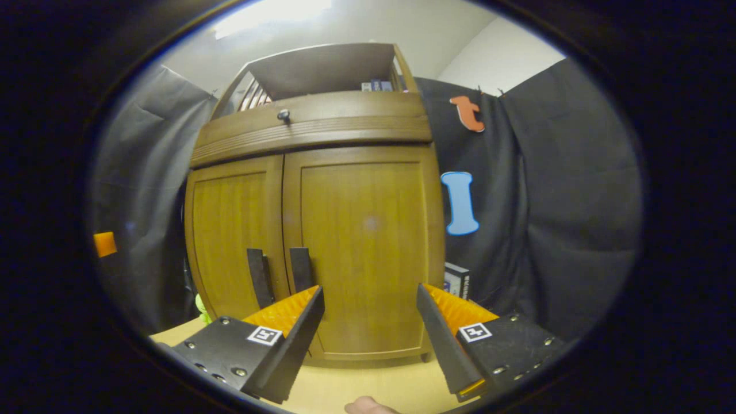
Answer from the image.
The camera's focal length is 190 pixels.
The surface at (285, 227) is how far from the camera? Round it.
Answer: The surface at (285, 227) sits 29 cm from the camera.
Check whether the distance from the camera to the shoe cabinet near (316, 230) is below 10 cm.
Answer: No
Does the gap between the lens and the surface at (219, 227) exceed 70 cm?
Answer: No
Give me the direct distance from the shoe cabinet near (316, 230) to the surface at (285, 227). Round it.
Answer: The straight-line distance between the shoe cabinet near (316, 230) and the surface at (285, 227) is 6 cm.
Depth to the surface at (246, 222), please. Round it.
Answer: From the viewpoint of this photo, the surface at (246, 222) is 29 cm away.
What's the camera depth reading for the surface at (264, 163)? Round it.
Answer: The range from the camera to the surface at (264, 163) is 29 cm.
